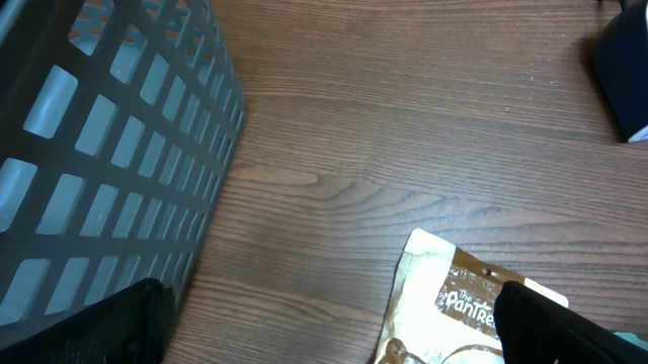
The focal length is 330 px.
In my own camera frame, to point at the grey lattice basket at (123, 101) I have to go up.
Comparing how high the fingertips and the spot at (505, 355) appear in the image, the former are higher.
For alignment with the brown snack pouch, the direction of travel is right.
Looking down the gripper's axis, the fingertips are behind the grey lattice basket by 3.7 inches.
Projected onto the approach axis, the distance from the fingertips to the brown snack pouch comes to 5.6 inches.
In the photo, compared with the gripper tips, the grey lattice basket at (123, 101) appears higher.
